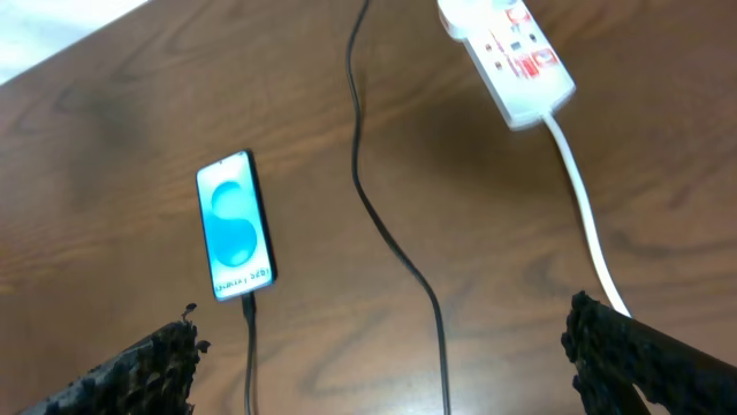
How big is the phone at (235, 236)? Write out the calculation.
Physical span ≈ 15.4 cm
Endpoints: (220, 161), (247, 292)
Span in pixels = sqrt((247 - 220)^2 + (292 - 161)^2) = 134 px
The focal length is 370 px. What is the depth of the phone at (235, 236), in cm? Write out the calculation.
Distance from the camera = focal length * physical span / span in pixels = 370 * 15.4 / 134 = 42.5 cm
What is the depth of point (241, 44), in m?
0.48
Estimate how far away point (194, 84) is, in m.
0.49
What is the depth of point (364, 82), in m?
0.42
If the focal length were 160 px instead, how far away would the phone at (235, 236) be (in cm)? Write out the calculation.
Distance from the camera = focal length * physical span / span in pixels = 160 * 15.4 / 134 = 18.4 cm
